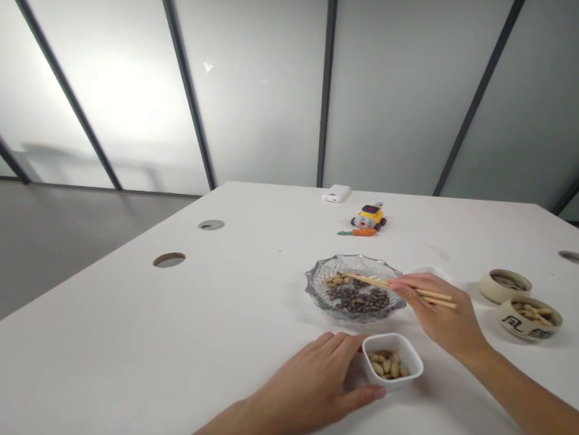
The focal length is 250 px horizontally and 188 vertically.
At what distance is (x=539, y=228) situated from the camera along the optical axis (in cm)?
68.7

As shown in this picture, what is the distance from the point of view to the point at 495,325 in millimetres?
376

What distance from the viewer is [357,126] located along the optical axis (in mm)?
1815

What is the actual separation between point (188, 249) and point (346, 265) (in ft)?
1.216

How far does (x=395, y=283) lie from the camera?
0.323 metres

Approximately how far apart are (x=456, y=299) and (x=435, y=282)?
4.0cm

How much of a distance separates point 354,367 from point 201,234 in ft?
1.707

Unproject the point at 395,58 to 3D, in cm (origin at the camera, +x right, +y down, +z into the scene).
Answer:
(65.3, -129.5, 146.8)

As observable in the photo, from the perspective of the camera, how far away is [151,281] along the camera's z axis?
51.9 cm

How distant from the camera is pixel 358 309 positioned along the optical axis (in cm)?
41.5

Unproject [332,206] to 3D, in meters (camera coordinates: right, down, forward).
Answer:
(0.146, -0.046, 0.816)

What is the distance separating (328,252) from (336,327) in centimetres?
23.9

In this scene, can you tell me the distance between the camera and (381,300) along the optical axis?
42.6 cm

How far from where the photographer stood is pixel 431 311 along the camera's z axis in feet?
0.950

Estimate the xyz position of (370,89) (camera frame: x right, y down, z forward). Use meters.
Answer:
(0.544, -1.135, 1.615)

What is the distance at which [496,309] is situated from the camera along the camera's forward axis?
388mm

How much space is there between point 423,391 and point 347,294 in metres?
0.194
